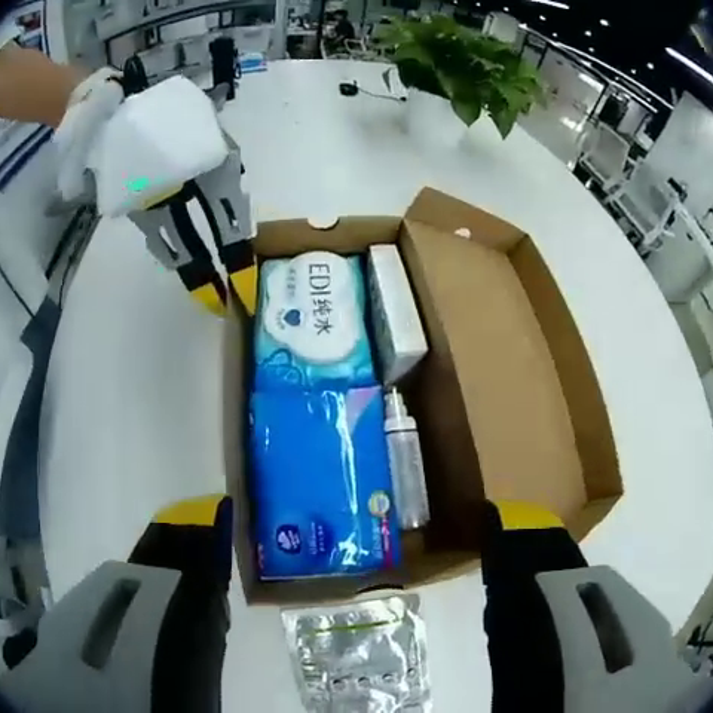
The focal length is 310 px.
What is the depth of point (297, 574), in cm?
16.6
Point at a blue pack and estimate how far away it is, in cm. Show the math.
Location: (312, 345)
Edge pixels: (256, 320), (363, 320)
Apparent size = 363 − 256 = 107 px
True size ≈ 8.7 cm
Depth = focal length × true size / apparent size = 310 × 8.7 / 107 = 25.2 cm
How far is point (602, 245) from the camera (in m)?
0.482
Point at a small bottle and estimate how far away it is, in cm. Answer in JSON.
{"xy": [407, 476], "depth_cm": 22.7}
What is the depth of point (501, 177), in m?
0.525
